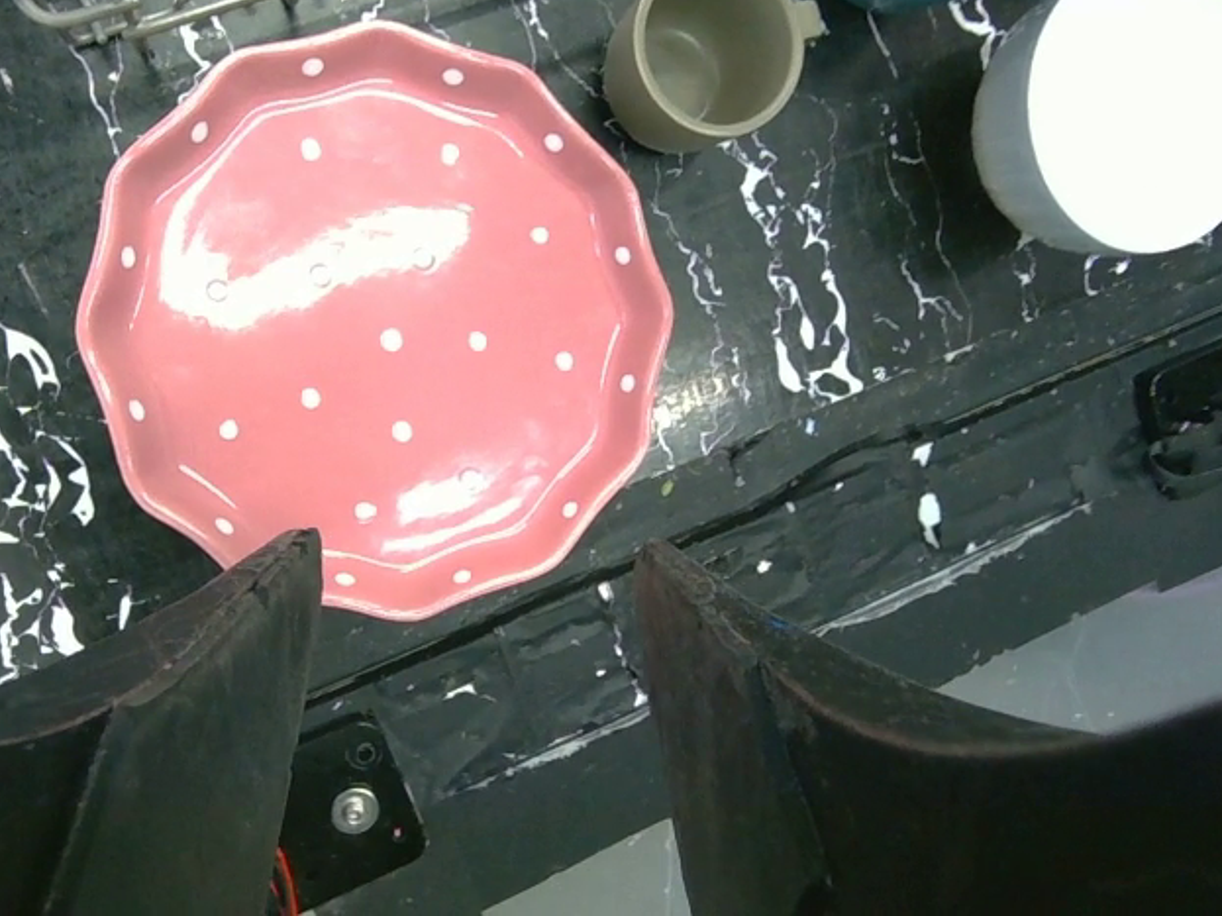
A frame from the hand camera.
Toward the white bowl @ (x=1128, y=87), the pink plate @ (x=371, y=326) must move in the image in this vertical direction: up.
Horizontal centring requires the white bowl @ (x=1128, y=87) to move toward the left.
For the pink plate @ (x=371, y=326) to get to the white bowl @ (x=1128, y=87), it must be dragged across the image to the right.
